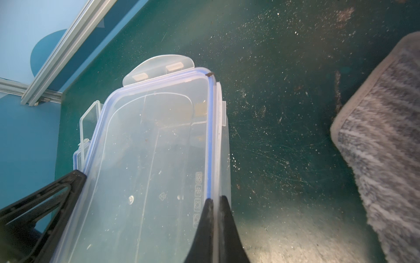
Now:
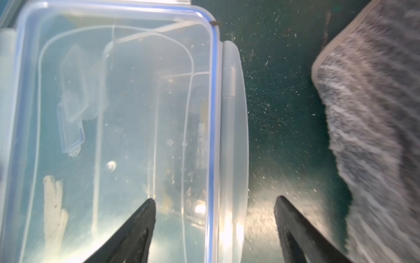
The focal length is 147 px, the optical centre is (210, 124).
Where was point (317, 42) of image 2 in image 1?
[331, 100]
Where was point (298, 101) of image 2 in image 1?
[320, 160]
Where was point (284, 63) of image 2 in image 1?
[299, 120]
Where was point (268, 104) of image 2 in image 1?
[287, 162]
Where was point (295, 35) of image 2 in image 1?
[306, 93]
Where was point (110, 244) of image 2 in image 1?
on the gripper
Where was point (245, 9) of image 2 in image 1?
[253, 69]
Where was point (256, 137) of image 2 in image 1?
[278, 197]
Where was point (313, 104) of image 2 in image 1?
[337, 164]
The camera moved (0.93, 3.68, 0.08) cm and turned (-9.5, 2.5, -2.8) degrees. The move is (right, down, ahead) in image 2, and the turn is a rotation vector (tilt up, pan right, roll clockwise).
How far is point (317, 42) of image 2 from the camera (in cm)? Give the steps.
Match in image 1: (331, 100)
Lens distortion: small, but non-square pixels can throw off triangulation
Estimated depth ~ 15.3 cm
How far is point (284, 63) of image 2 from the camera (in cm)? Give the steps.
Match in image 1: (299, 120)
Lens distortion: small, but non-square pixels can throw off triangulation
Estimated depth ~ 16.6 cm
